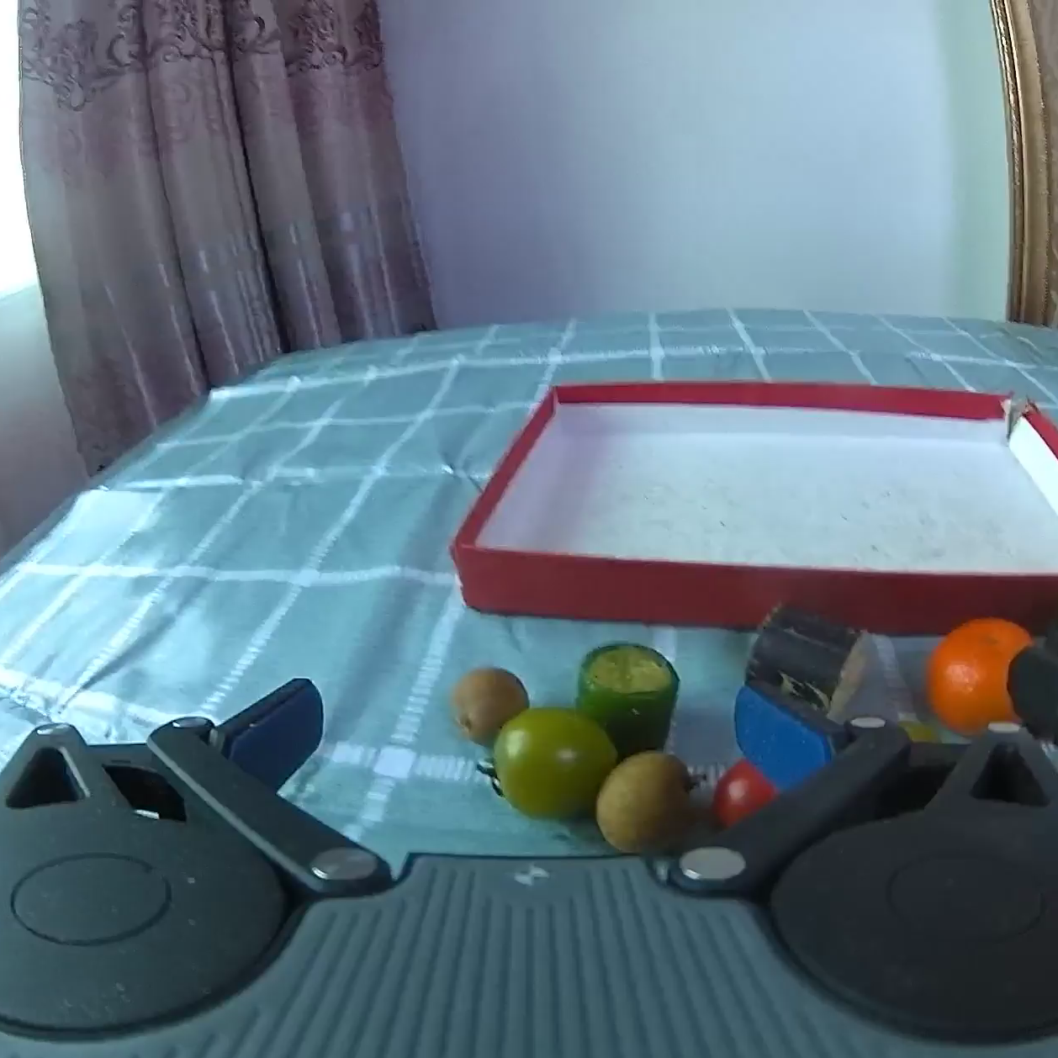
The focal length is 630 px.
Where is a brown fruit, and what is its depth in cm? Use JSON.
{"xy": [489, 696], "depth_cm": 20.1}
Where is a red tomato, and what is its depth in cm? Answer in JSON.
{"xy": [741, 791], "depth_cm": 15.9}
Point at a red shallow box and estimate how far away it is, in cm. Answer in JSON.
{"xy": [886, 510], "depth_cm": 29.3}
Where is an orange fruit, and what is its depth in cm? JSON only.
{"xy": [970, 662], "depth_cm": 16.9}
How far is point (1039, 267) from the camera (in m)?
0.719
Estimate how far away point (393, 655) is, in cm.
25.4
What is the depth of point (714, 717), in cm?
20.7
